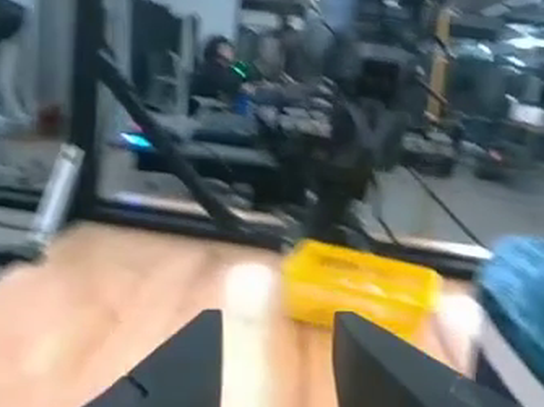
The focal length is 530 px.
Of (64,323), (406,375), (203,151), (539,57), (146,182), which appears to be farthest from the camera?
(539,57)

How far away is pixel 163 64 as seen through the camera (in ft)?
17.515

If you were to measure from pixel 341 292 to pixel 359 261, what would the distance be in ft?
0.344

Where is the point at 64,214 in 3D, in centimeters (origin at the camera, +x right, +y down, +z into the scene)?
(-29.6, 1.6, 73.1)

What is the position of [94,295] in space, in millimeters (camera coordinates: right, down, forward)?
(-184, 96, 530)

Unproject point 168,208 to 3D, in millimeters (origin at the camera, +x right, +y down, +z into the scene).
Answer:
(-160, 8, 802)

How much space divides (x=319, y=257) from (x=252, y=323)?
136 millimetres

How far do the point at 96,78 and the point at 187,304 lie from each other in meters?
0.348

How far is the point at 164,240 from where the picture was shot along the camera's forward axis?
2.363ft

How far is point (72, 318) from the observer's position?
479 millimetres

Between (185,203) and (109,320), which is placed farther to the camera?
(185,203)

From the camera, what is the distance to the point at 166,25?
5227 mm

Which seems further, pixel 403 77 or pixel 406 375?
pixel 403 77

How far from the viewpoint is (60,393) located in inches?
14.56

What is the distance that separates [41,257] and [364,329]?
58.0cm

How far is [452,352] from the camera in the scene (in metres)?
0.533

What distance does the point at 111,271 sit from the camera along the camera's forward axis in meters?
0.596

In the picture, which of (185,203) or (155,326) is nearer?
(155,326)

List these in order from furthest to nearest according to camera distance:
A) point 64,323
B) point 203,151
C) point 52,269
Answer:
point 203,151, point 52,269, point 64,323

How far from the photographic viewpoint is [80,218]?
2.461 feet

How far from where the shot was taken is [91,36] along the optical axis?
2.263 ft

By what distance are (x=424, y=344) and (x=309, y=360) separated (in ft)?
0.462

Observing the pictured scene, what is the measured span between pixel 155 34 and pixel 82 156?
4.899 meters
